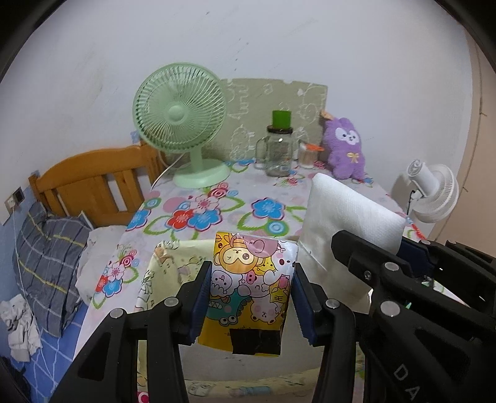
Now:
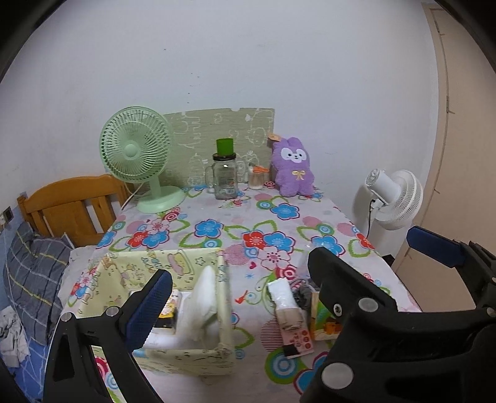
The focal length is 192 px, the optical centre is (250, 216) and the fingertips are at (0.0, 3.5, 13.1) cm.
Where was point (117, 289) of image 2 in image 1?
[173, 288]
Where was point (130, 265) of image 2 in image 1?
[196, 258]
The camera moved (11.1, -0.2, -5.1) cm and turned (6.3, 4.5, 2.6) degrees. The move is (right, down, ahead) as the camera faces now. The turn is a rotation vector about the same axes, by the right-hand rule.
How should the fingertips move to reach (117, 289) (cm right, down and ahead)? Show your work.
In image 1: (173, 288)
Lens distortion: too large to triangulate
Estimated depth: about 24.0 cm
Right of the camera: about -21.7 cm
Down from the camera: about 11.8 cm
From the fingertips = (right, down, depth) - fingertips = (-21.7, 11.8, 24.0) - (0.0, 3.5, 13.1) = (-21.7, 8.3, 10.9) cm
If I closed now, would that point be between the fingertips? no
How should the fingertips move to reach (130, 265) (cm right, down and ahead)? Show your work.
In image 1: (196, 258)
Lens distortion: too large to triangulate
Estimated depth: about 25.1 cm
Right of the camera: about -18.8 cm
Down from the camera: about 7.6 cm
From the fingertips = (right, down, depth) - fingertips = (-18.8, 7.6, 25.1) - (0.0, 3.5, 13.1) = (-18.8, 4.1, 12.0) cm
If I closed now, would that point be between the fingertips? no
